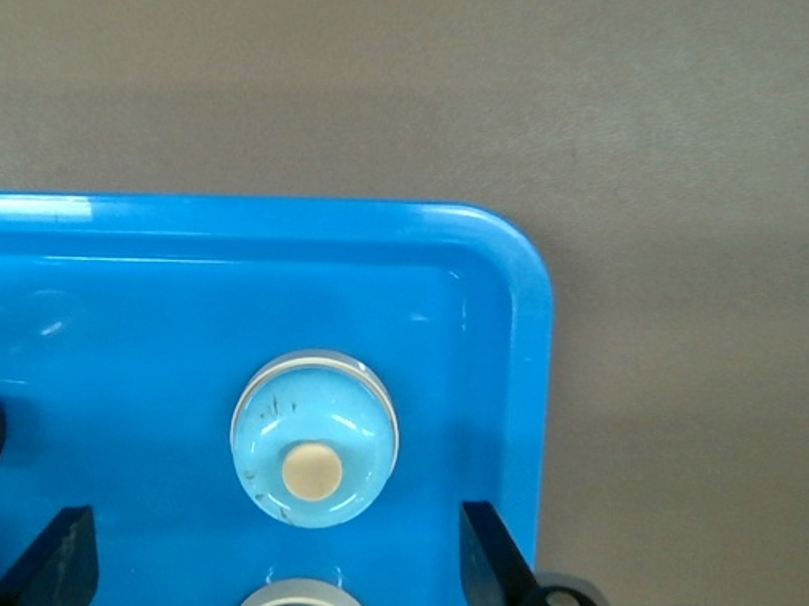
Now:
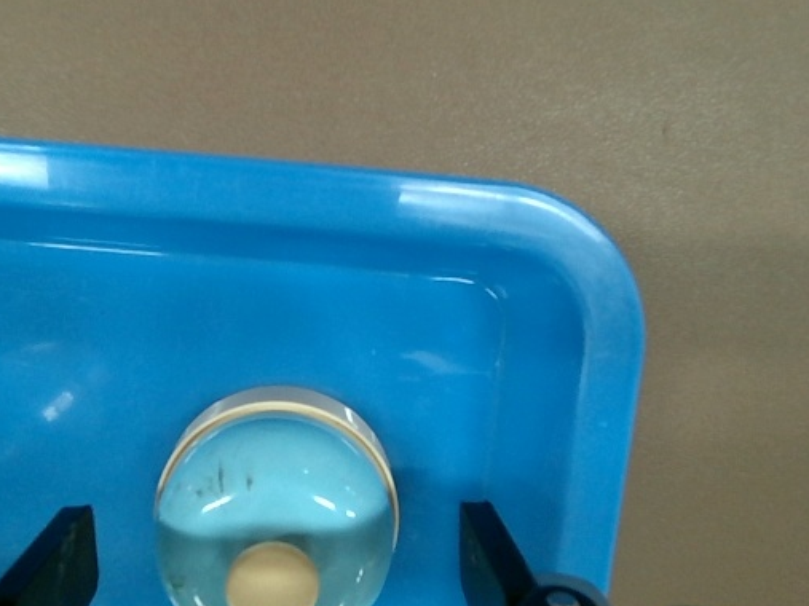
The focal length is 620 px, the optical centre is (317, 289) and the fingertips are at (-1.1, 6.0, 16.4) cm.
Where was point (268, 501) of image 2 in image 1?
[307, 420]
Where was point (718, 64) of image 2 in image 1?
[609, 105]
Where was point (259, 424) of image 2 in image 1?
[299, 372]
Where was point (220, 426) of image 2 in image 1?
[274, 374]
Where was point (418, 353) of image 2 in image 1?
[406, 319]
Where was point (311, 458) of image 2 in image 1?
[336, 393]
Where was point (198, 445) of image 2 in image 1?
[259, 387]
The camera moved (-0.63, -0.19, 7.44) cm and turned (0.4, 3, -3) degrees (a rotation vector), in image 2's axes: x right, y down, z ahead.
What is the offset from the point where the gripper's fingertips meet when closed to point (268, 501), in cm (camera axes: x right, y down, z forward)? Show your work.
Same point in image 1: (307, 420)
Lens distortion: small
Corrected for the turn = (307, 420) rotated by (-0.4, -3, 3) degrees = (267, 423)
Disparity in y = 423 - 501 = -78 px
Pixels from centre = 423 - 289 = 134 px
Depth = (focal length * move down - pixels from centre * move ahead) / disparity = (620 * (-0.19) - 134 * 7.44) / (-78) = (-117.8 - 996.96) / (-78) = -1114.76 / (-78) = 14.3 cm
Right of the camera = (x - centre x) * depth / focal length = (268 - 317) * 14.3 / 620 = -1.1 cm
Down from the camera = (y - centre y) * depth / focal length = (501 - 289) * 14.3 / 620 = 4.9 cm
Offset = (right, down, depth) - fingertips = (-1.1, 4.9, 14.3) - (-1.1, 6.0, 16.4) = (0.0, -1.1, -2.1) cm
Between the fingers? maybe
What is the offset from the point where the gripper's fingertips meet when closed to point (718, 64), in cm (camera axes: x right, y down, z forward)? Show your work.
Same point in image 1: (609, 105)
Lens distortion: small
Corrected for the turn = (609, 105) rotated by (-0.4, -3, 3) degrees = (579, 128)
Disparity in x = 579 - 718 = -139 px
Pixels from centre = 579 - 317 = 262 px
Depth = (focal length * move right - pixels from centre * move ahead) / disparity = (620 * (-0.63) - 262 * 7.44) / (-139) = (-390.6 - 1949.28) / (-139) = -2339.88 / (-139) = 16.8 cm
Right of the camera ~ 11.0 cm
Down from the camera ~ -6.2 cm
Offset = (right, down, depth) - fingertips = (11.0, -6.2, 16.8) - (-1.1, 6.0, 16.4) = (12.1, -12.2, 0.4) cm
Between the fingers? no
